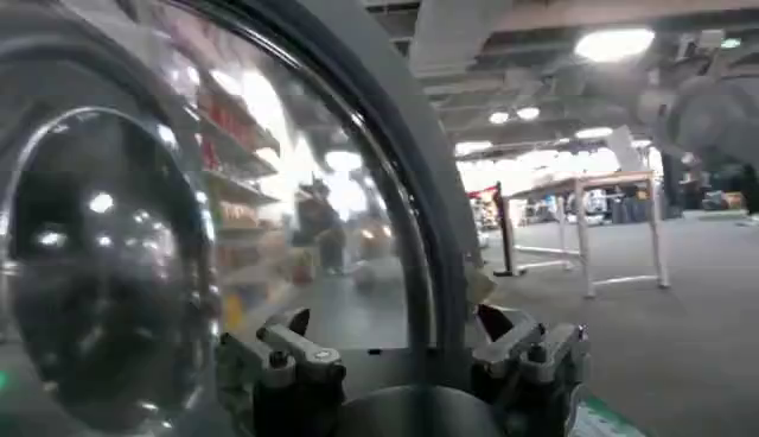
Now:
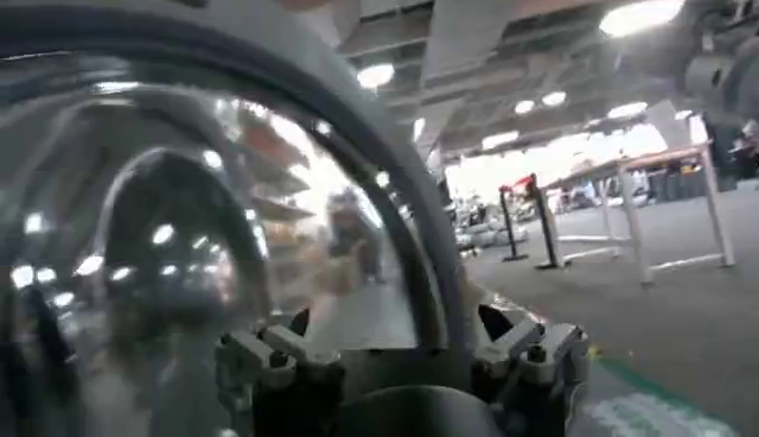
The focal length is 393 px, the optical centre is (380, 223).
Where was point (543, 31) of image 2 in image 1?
[524, 46]
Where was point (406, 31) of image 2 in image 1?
[390, 29]
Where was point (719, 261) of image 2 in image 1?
[655, 282]
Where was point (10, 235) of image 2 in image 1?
out of view
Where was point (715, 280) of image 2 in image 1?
[650, 299]
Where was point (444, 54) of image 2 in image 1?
[426, 56]
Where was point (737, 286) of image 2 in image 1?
[667, 306]
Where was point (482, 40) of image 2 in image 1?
[464, 48]
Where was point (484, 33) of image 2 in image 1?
[467, 41]
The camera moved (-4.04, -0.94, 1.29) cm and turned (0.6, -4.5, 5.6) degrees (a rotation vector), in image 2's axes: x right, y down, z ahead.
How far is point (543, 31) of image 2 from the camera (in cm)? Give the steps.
Match in image 1: (524, 46)
Lens distortion: small
Corrected for the turn = (524, 46) rotated by (-0.6, 4.5, -5.6) degrees = (541, 31)
Disparity in x = 541 − 543 = -2 px, too small to triangulate
Estimated depth ≈ 625.2 cm
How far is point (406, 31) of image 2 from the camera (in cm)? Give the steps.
Match in image 1: (390, 29)
Lens distortion: small
Corrected for the turn = (390, 29) rotated by (-0.6, 4.5, -5.6) degrees = (402, 32)
Disparity in x = 402 − 406 = -4 px, too small to triangulate
Estimated depth ≈ 561.4 cm
